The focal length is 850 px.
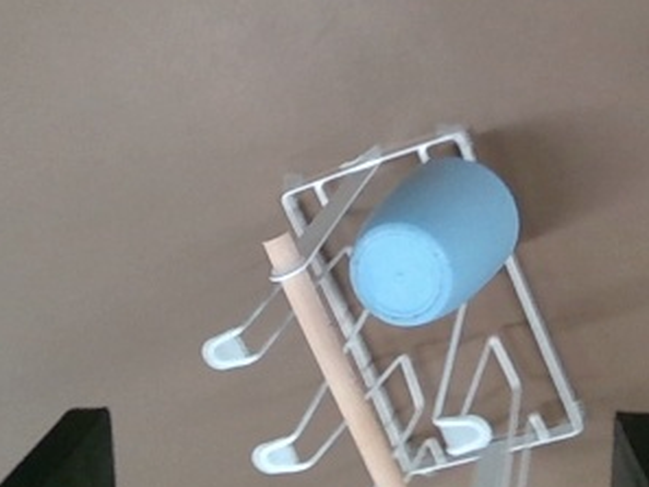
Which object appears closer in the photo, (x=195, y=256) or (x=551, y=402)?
(x=551, y=402)

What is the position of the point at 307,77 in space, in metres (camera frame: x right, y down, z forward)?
(-0.011, -0.110, 0.556)

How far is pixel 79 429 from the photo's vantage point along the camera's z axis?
0.15m

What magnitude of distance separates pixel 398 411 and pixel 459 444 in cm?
19.5

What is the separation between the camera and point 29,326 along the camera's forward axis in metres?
0.70

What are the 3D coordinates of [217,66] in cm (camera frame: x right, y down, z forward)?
(-7.1, -12.0, 57.2)

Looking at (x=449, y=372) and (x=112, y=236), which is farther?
(x=112, y=236)

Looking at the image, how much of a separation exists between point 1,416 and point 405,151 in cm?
42.4

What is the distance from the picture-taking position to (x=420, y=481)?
0.65 meters

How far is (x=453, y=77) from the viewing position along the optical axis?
0.53m

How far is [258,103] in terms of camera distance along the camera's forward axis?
1.880ft

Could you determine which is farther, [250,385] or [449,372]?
[250,385]

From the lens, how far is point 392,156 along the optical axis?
1.802 feet

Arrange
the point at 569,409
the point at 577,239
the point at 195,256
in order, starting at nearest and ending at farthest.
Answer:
the point at 577,239 < the point at 569,409 < the point at 195,256

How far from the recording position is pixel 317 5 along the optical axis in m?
0.54

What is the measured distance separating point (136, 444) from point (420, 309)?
38.2cm

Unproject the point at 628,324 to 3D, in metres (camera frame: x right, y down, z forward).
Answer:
(0.202, 0.054, 0.555)

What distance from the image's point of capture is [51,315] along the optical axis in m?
0.69

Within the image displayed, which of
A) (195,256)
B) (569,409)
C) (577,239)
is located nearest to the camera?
(577,239)

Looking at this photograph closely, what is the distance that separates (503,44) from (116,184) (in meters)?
0.30

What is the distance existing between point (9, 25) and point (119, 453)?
1.139ft

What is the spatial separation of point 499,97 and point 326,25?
0.395 ft

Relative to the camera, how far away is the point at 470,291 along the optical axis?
16.76 inches
